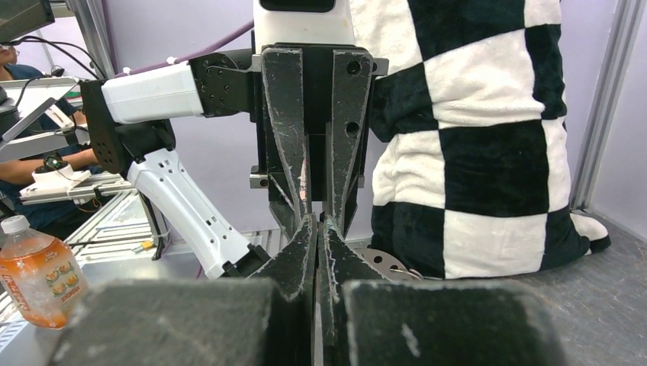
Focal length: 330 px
Along the camera's viewing axis, the surface at (x=421, y=17) is 48 cm out.
Of the surface at (x=596, y=306) and the surface at (x=614, y=117), the camera is farther from the surface at (x=614, y=117).
Of the pair the surface at (x=368, y=47) and the surface at (x=617, y=154), the one farther out is the surface at (x=617, y=154).
The surface at (x=458, y=125) has a depth from the camera of 52 cm.
The surface at (x=421, y=17) lies at a distance from the surface at (x=596, y=306) of about 52 cm.
